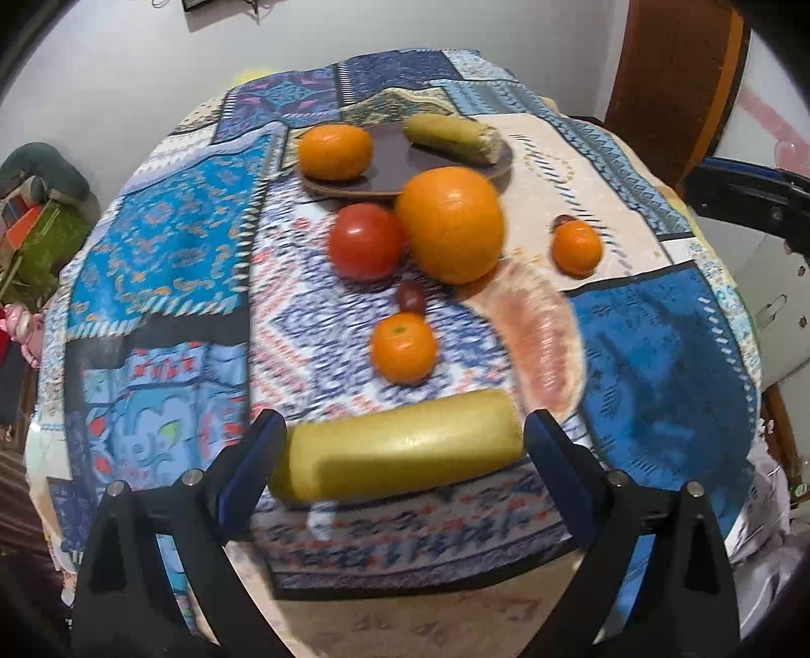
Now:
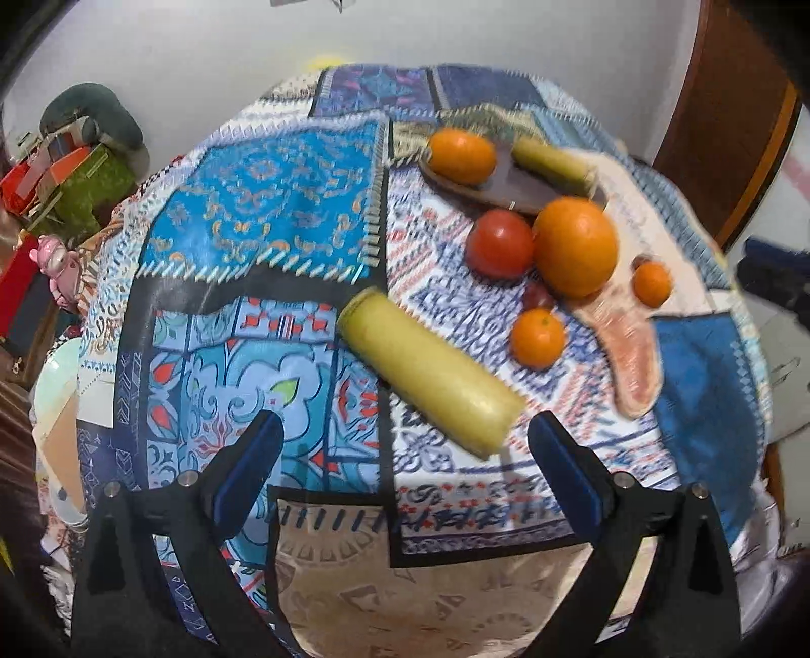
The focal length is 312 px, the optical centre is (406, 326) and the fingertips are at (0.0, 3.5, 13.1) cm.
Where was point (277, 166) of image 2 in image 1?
[169, 206]
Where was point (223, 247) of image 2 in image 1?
[125, 300]
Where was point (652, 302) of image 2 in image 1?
[577, 270]
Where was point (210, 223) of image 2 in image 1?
[113, 280]
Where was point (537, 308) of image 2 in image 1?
[405, 310]
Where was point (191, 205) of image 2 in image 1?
[100, 264]
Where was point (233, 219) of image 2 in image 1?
[131, 271]
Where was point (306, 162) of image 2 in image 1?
[194, 196]
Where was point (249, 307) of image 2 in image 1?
[138, 358]
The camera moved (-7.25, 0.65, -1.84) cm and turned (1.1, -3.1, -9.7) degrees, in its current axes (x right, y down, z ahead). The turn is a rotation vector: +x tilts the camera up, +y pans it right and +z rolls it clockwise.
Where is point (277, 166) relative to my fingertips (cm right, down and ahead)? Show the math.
In image 1: (169, 206)
Lens distortion: too large to triangulate
Estimated depth ≈ 26.1 cm
Right of the camera ≈ -12.8 cm
Down from the camera ≈ -15.9 cm
Offset = (right, down, depth) − fingertips = (-12.8, -15.9, 26.1) − (0.0, 3.5, 13.1) = (-12.8, -19.4, 13.0) cm
Between the fingers? no
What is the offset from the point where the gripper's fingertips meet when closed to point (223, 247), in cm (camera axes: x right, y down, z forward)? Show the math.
In image 1: (125, 300)
Lens distortion: too large to triangulate
Estimated depth ≈ 21.2 cm
Right of the camera ≈ -14.5 cm
Down from the camera ≈ -6.3 cm
Offset = (right, down, depth) − fingertips = (-14.5, -6.3, 21.2) − (0.0, 3.5, 13.1) = (-14.5, -9.8, 8.1) cm
Between the fingers? no
